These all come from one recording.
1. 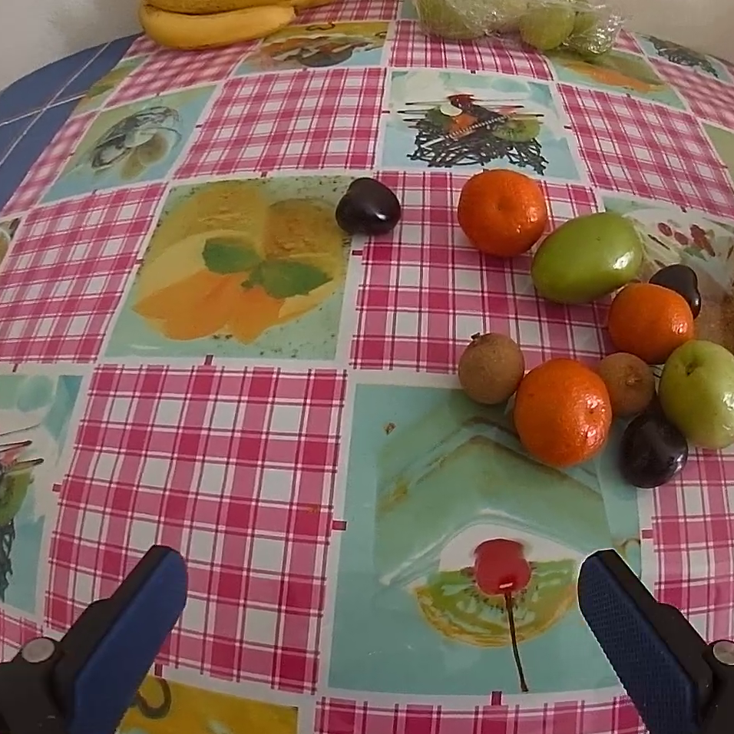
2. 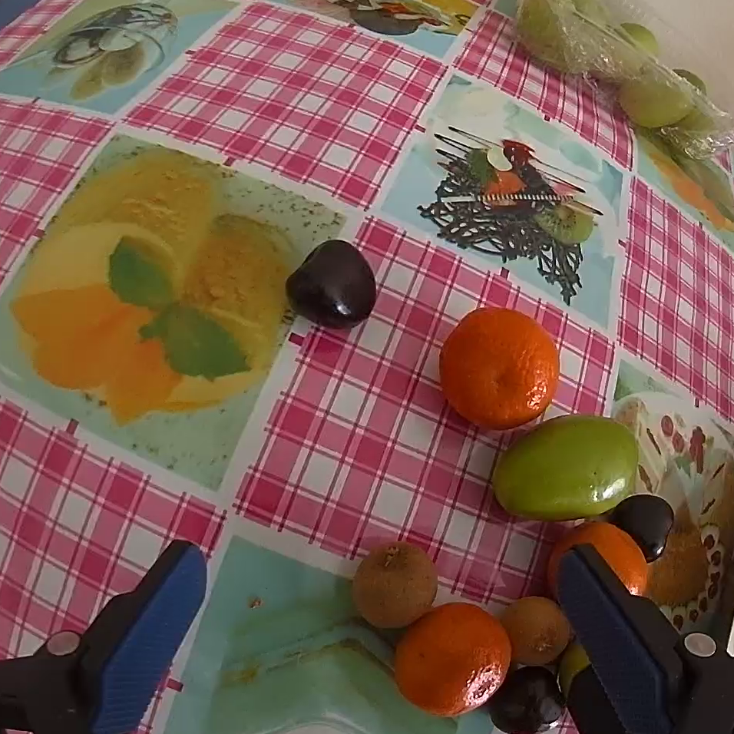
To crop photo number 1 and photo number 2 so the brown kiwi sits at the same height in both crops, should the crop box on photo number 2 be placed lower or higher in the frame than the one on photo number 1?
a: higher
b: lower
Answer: b
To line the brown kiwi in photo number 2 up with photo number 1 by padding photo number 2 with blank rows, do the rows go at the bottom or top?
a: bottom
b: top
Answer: a
